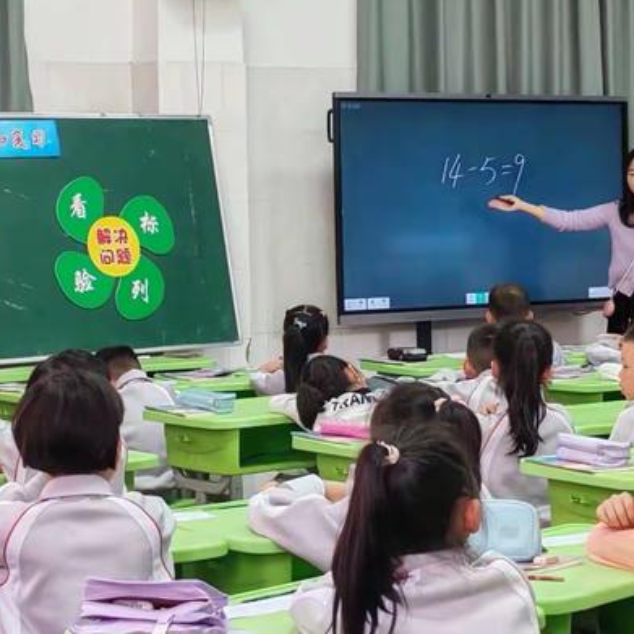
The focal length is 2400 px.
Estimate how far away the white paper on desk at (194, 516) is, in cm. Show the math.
Edges: (174, 518), (212, 513)
Actual size ≈ 8.5 cm
Apparent size = √((212 − 174)² + (518 − 513)²) = 38 px
Distance from the camera = focal length × actual size / apparent size = 2400 × 8.5 / 38 = 536.8 cm
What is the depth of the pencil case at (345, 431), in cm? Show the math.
Edges: (314, 428), (369, 434)
Actual size ≈ 15.9 cm
Apparent size = √((369 − 314)² + (434 − 428)²) = 55 px
Distance from the camera = focal length × actual size / apparent size = 2400 × 15.9 / 55 = 693.8 cm
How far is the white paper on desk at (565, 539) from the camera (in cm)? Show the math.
Edges: (542, 544), (588, 536)
Actual size ≈ 9.8 cm
Apparent size = √((588 − 542)² + (544 − 536)²) = 47 px
Distance from the camera = focal length × actual size / apparent size = 2400 × 9.8 / 47 = 500.4 cm
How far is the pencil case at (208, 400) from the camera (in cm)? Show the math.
Edges: (174, 398), (234, 404)
Actual size ≈ 20.1 cm
Apparent size = √((234 − 174)² + (404 − 398)²) = 60 px
Distance from the camera = focal length × actual size / apparent size = 2400 × 20.1 / 60 = 804.0 cm
